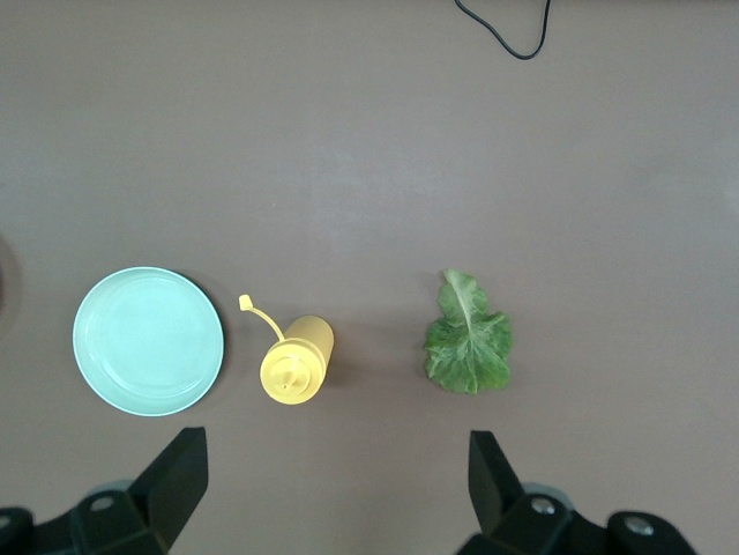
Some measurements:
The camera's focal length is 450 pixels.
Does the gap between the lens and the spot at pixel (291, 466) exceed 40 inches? no
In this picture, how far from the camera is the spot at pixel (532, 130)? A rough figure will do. 23 inches
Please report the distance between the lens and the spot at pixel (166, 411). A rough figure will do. 23 inches
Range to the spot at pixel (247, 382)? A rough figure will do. 24 inches
